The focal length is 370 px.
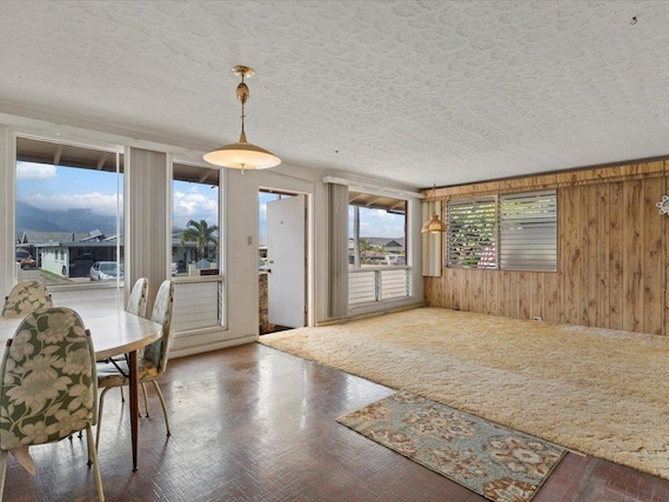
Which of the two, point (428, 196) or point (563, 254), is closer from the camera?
point (563, 254)

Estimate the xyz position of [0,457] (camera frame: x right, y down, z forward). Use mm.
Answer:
(-1442, 894, 1593)

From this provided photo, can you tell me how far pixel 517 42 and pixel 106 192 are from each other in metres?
3.93

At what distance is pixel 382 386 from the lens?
133 inches

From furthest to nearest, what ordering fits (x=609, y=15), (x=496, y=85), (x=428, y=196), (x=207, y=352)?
(x=428, y=196), (x=207, y=352), (x=496, y=85), (x=609, y=15)

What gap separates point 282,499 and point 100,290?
2971 millimetres

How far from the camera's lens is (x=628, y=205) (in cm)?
537

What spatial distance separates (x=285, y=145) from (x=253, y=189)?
79 cm

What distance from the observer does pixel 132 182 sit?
12.7ft

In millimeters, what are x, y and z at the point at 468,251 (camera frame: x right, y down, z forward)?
(2597, 0, 7156)

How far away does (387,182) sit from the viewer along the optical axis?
6939 millimetres

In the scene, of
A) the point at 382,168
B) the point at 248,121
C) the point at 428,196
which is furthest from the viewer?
the point at 428,196

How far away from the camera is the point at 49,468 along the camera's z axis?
213 cm

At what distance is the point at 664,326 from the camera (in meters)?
5.15

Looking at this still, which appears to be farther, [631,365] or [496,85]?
[631,365]

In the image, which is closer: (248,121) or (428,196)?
(248,121)

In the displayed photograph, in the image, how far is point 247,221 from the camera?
4.88 meters

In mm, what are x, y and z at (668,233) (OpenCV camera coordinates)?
(4583, -242, 5073)

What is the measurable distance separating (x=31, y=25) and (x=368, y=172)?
15.4 feet

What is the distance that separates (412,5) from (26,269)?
3876 millimetres

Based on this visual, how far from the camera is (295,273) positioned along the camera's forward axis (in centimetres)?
583

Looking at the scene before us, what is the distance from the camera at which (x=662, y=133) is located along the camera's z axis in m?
4.02

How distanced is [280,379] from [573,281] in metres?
4.99
